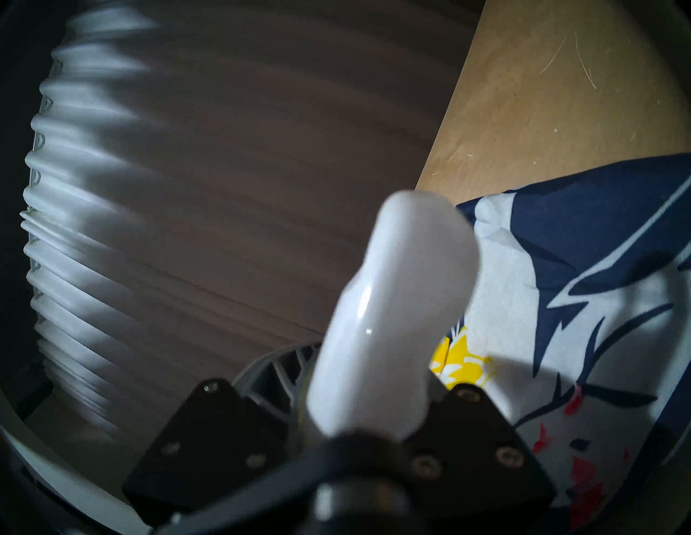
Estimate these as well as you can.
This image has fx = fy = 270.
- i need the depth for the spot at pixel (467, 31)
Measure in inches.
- Approx. 31.5 inches.
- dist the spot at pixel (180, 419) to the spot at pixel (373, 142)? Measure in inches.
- Approx. 41.7 inches.
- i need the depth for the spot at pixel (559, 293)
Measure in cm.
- Approx. 8.9 centimetres.
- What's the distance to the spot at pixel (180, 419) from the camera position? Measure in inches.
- Approx. 2.5 inches.
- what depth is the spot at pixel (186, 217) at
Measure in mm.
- Approx. 1128 millimetres.
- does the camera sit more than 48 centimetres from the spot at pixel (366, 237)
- Yes.
